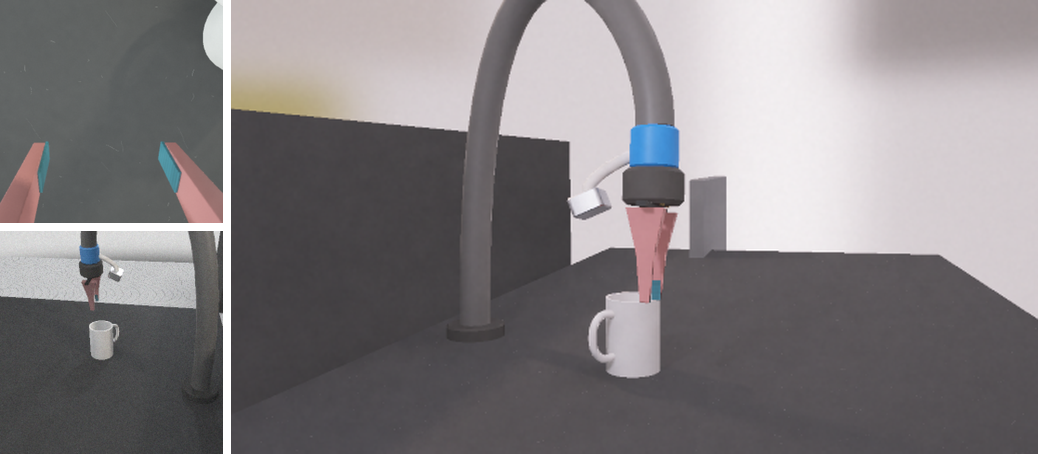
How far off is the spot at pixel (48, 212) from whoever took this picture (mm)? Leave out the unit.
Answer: 292
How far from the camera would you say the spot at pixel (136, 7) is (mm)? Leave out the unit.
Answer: 190
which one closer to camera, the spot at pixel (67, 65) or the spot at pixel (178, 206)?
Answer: spot at pixel (67, 65)
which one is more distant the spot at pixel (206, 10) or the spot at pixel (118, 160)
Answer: spot at pixel (118, 160)
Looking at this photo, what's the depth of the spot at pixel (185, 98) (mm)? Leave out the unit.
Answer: 223
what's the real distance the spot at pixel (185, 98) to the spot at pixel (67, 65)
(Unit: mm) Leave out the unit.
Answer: 113
